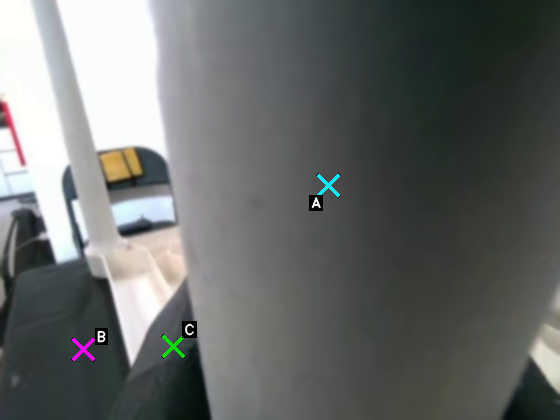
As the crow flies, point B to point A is sixteen inches.
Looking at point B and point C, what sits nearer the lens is point C.
